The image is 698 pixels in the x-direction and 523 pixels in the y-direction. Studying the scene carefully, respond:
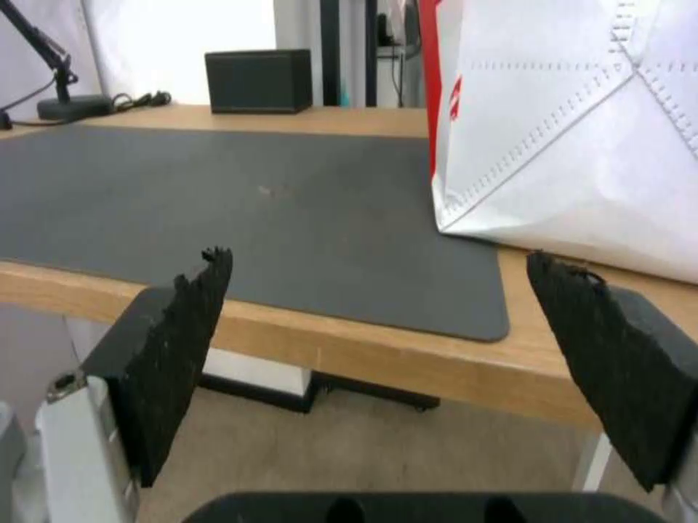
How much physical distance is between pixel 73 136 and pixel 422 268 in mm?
691

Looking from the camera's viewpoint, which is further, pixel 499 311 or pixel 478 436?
pixel 478 436

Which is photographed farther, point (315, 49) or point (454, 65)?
point (315, 49)

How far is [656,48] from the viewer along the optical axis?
188mm

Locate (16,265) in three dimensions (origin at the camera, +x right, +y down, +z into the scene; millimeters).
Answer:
(-271, 2, 280)

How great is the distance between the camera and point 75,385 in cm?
7.0

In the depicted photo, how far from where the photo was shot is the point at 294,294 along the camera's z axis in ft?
0.74

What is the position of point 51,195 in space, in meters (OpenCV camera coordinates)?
(-0.342, -0.057, 0.396)

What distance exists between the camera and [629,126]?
200 millimetres

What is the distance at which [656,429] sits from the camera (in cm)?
7.8

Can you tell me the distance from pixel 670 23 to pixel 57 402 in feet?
0.90

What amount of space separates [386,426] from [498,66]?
1.08 m

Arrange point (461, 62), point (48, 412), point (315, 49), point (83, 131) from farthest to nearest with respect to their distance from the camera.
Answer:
point (315, 49) > point (83, 131) > point (461, 62) > point (48, 412)

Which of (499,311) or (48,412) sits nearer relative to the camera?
(48,412)

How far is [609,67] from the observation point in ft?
0.65

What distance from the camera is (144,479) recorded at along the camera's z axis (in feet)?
0.26

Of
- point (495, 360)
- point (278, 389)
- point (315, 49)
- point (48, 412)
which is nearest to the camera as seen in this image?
point (48, 412)

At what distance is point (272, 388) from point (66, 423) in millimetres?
1249

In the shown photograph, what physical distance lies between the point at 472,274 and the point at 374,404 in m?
1.09

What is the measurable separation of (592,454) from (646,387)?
104.7 cm

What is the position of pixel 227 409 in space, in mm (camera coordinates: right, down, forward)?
(-450, 396, 1260)

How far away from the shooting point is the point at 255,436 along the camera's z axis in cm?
117.6

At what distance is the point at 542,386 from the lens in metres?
0.17
